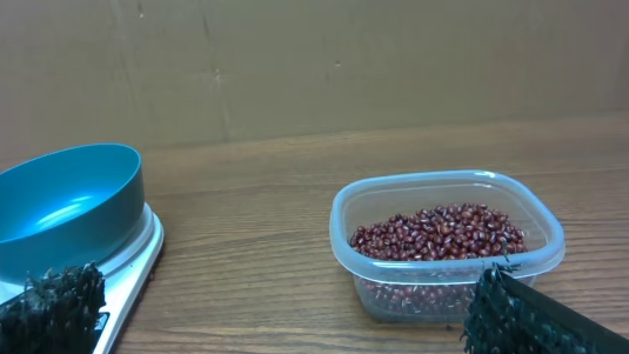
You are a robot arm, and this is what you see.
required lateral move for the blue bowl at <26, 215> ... left
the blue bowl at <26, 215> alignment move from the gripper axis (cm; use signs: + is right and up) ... (-27.9, -15.9)
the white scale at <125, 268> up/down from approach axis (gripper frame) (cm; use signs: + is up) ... -17.7
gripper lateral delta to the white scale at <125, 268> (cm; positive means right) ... -15.5
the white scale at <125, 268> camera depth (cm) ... 35.2
